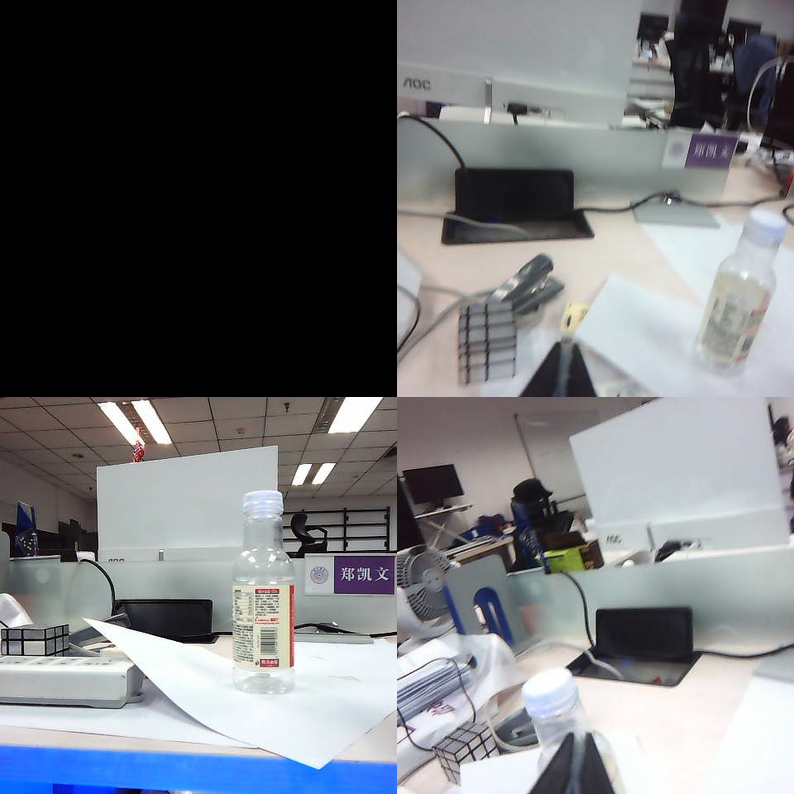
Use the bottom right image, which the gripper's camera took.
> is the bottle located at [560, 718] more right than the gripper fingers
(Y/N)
N
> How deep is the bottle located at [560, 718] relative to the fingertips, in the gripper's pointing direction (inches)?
5.4 in
